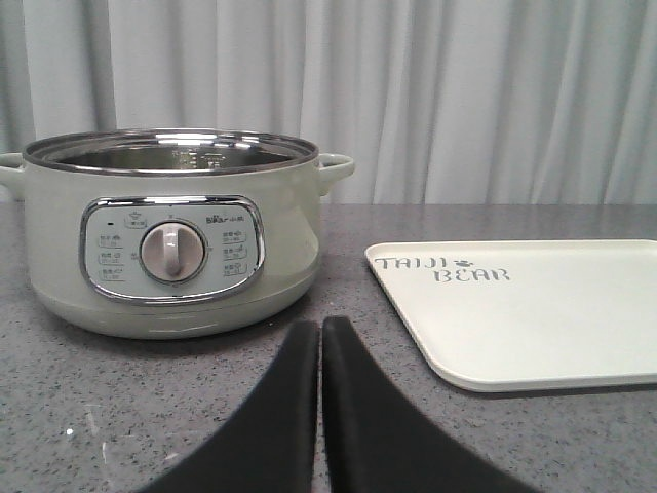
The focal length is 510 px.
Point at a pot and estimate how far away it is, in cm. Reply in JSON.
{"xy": [176, 241], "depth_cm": 32.6}
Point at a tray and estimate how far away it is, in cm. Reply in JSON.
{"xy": [534, 309], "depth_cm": 44.8}
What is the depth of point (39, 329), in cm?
40.1
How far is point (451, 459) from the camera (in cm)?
6.4
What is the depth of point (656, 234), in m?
0.694
